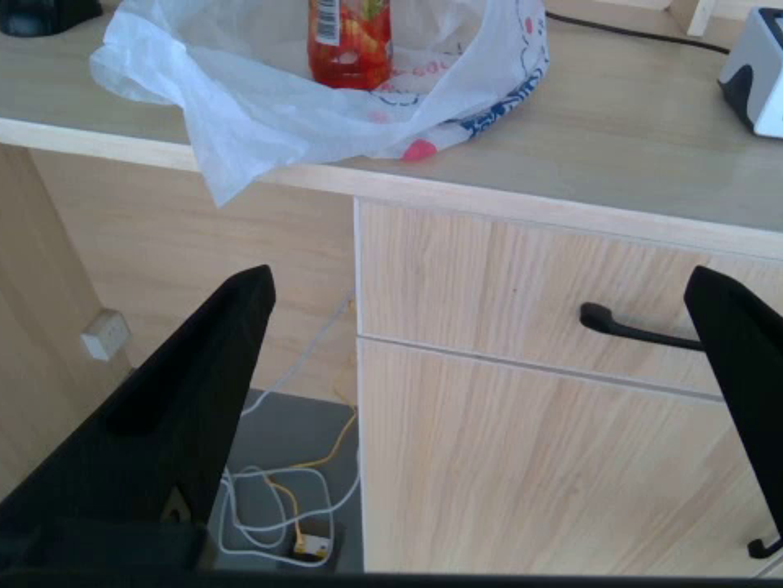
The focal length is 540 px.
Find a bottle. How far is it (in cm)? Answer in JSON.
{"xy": [349, 23], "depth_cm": 37.1}
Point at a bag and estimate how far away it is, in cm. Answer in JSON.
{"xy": [207, 56], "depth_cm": 25.9}
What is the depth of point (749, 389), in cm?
10.6
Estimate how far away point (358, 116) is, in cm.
29.4
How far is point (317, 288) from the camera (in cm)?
102.5
